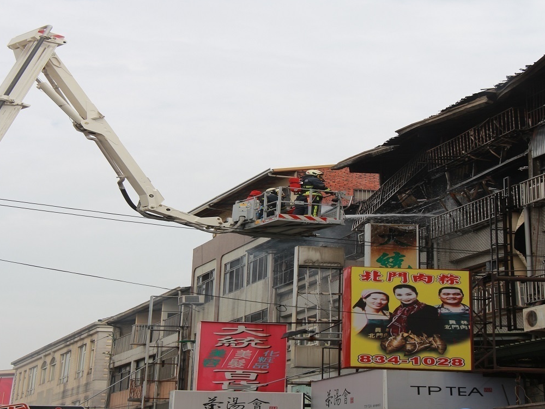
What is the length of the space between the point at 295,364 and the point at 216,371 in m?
2.90

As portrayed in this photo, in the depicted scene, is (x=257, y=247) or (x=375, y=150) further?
(x=257, y=247)

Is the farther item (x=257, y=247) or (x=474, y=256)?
(x=257, y=247)

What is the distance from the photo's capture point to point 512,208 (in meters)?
23.0

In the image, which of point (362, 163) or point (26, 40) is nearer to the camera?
point (26, 40)

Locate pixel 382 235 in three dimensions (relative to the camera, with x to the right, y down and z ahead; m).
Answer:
(3.48, 0.99, 25.58)

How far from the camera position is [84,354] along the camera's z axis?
5700 cm

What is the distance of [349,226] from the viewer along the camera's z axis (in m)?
31.2

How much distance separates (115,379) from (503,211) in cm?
3535

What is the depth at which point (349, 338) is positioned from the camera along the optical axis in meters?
20.5

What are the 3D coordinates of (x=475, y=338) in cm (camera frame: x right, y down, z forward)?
(542, 358, 2145)

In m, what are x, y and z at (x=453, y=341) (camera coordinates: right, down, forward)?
(4.59, 3.47, 20.37)

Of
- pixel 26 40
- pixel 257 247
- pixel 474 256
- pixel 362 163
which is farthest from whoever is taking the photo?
pixel 257 247

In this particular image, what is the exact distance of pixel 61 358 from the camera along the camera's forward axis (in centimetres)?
6228

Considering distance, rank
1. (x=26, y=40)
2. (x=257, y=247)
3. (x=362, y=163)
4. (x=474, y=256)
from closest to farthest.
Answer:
1. (x=26, y=40)
2. (x=474, y=256)
3. (x=362, y=163)
4. (x=257, y=247)

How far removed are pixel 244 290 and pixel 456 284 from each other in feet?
56.3

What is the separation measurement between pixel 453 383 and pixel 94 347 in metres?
37.7

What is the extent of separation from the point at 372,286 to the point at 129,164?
285 inches

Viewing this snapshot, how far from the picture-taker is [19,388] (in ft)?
239

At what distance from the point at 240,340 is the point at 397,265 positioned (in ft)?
18.8

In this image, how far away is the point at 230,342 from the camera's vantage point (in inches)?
1045

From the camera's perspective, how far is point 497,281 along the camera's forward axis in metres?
20.5

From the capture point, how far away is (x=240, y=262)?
38.0 meters
